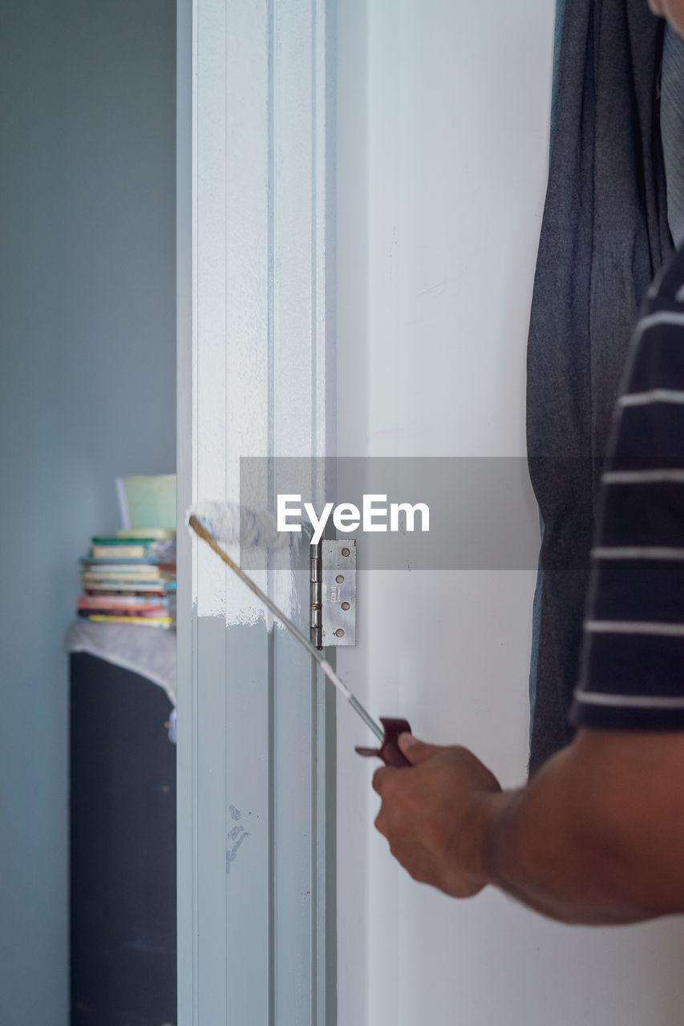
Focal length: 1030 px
farther of the paint roller at (269,537) and the white cloth at (130,649) ... The white cloth.
the metal hinge at (333,593) long side ... 3.9 inches.
